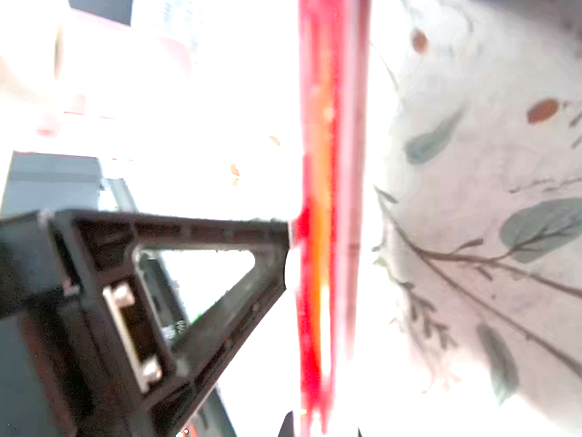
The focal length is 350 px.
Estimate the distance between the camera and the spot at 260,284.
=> I'd say 13.9 centimeters.
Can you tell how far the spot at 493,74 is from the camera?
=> Maybe 10.2 centimeters.
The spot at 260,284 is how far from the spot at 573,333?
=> That's roughly 10.2 centimeters.
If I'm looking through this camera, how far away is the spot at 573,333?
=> Its depth is about 8.6 centimeters.
